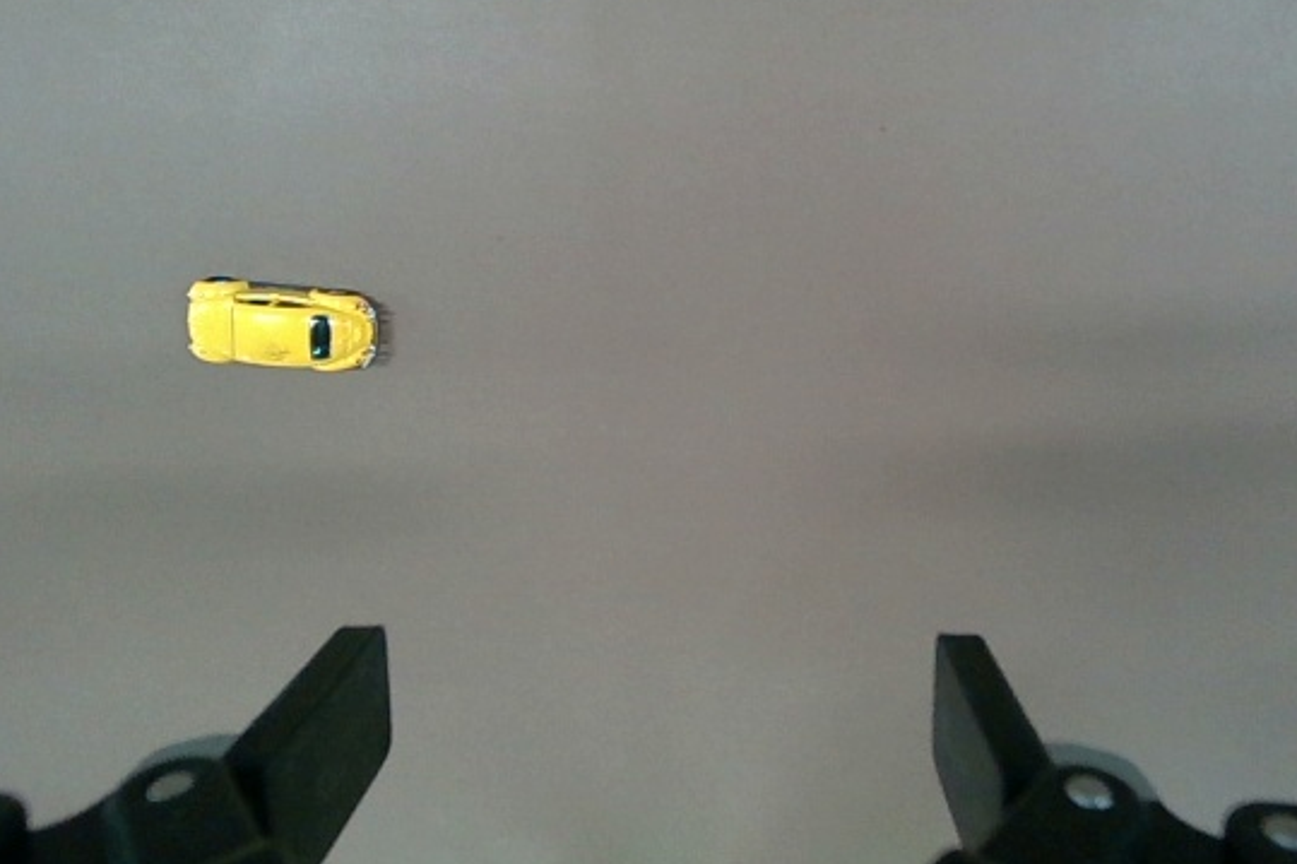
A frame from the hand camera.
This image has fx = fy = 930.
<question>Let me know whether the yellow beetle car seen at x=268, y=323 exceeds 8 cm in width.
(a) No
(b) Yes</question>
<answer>(a) No</answer>
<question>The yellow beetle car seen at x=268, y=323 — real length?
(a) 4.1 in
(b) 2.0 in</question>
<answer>(a) 4.1 in</answer>
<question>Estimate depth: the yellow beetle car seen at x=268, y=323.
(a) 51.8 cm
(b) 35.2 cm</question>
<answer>(a) 51.8 cm</answer>
